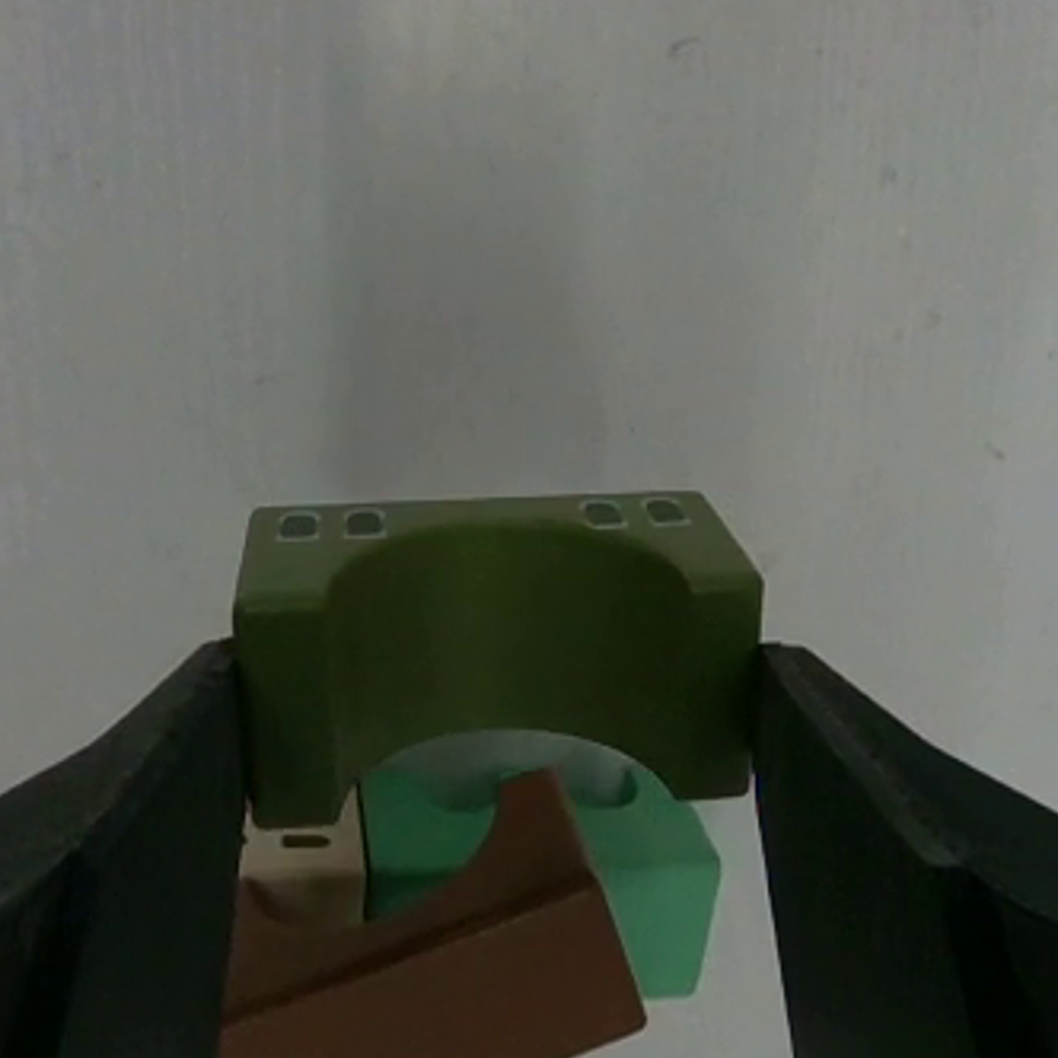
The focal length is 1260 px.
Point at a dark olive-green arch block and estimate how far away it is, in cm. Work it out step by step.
Position in the image: (396, 626)
Edge pixels: (242, 668), (757, 645)
Size in the image = sqrt((757 - 242)^2 + (668 - 645)^2) = 516 px
Physical size ≈ 5.8 cm
Distance from the camera = focal length * physical size / size in the image = 1260 * 5.8 / 516 = 14.2 cm
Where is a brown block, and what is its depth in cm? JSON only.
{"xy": [377, 1024], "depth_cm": 17.6}
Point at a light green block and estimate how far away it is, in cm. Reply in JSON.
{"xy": [651, 849], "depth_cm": 21.1}
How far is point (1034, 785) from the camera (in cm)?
25.2
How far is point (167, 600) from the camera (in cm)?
20.4
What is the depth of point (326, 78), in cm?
18.0
